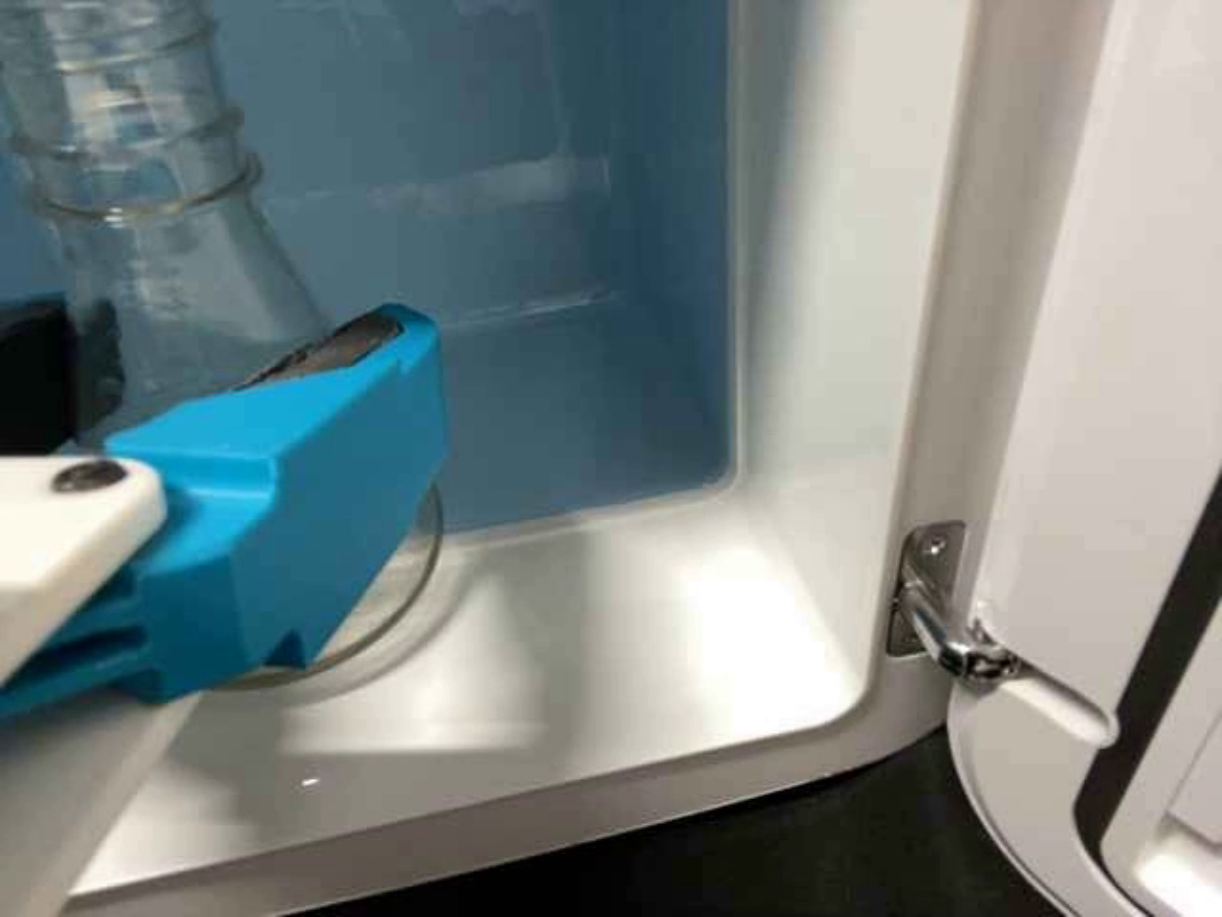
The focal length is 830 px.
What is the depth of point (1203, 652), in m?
0.12
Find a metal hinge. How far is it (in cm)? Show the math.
Position in the image: (927, 625)
Opposite edges: (906, 539), (963, 678)
Size in the image = √((963 − 906)² + (678 − 539)²) = 150 px
True size ≈ 2.7 cm
Distance from the camera = focal length × true size ÷ size in the image = 830 × 2.7 ÷ 150 = 14.9 cm
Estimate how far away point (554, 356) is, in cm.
32.8
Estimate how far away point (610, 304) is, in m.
0.35
